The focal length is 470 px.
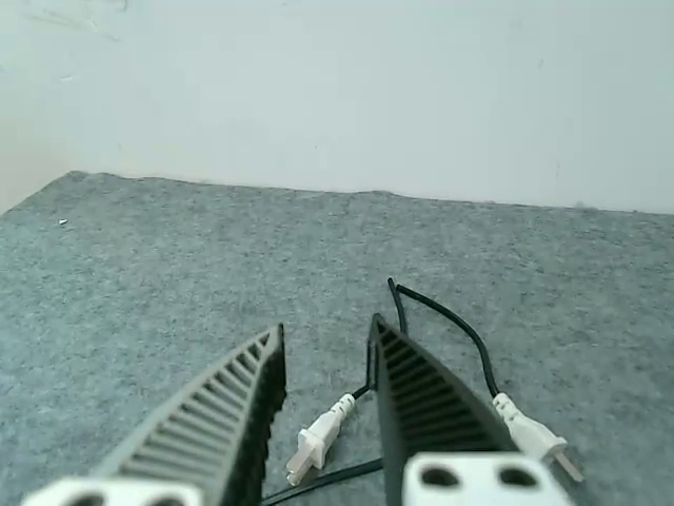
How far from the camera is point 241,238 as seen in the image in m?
0.422

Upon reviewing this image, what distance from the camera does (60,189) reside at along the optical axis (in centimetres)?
51.7

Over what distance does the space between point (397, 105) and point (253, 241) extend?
178mm

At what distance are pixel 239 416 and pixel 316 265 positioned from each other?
11.54 inches

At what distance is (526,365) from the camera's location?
0.939 feet

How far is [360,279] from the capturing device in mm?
365

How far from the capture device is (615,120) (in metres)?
0.394

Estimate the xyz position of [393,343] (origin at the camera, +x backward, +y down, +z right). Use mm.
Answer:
(-123, 23, 15)

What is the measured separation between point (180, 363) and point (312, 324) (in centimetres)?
8.8

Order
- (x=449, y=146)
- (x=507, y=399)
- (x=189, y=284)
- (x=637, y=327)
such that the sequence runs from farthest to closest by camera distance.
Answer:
1. (x=449, y=146)
2. (x=189, y=284)
3. (x=637, y=327)
4. (x=507, y=399)

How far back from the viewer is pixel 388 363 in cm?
11.5

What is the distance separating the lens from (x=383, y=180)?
18.76 inches

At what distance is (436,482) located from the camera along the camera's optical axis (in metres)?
0.077

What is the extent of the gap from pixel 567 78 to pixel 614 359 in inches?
8.98

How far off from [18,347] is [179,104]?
27.1 cm

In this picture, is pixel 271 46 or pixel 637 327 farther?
pixel 271 46

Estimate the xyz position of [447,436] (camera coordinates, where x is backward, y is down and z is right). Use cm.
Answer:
(-8.8, 3.3, 2.0)

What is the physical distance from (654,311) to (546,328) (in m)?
0.076

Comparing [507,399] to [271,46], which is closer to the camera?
[507,399]

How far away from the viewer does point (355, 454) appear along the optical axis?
0.800 ft

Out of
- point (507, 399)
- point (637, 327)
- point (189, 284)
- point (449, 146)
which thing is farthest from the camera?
point (449, 146)

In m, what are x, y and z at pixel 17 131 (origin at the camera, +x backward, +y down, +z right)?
(-0.546, -0.141, -0.366)
